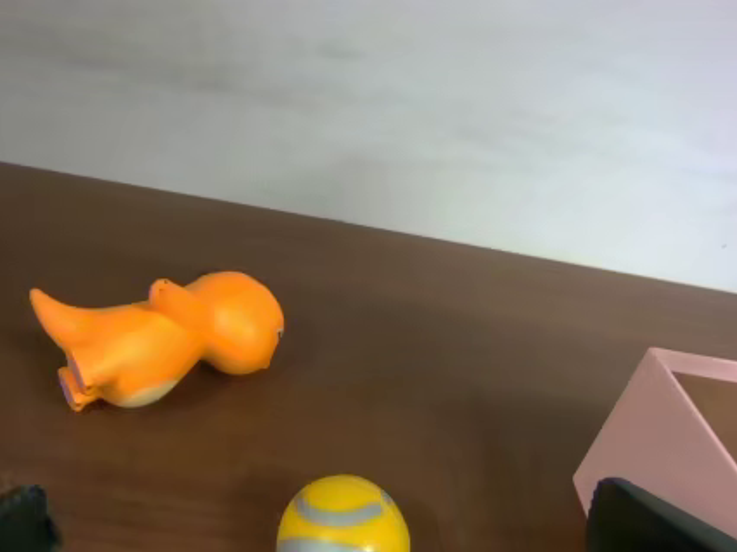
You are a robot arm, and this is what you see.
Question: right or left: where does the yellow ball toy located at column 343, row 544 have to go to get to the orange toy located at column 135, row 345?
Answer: Left.

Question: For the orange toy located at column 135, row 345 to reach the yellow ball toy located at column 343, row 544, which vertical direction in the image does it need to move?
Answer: Down.

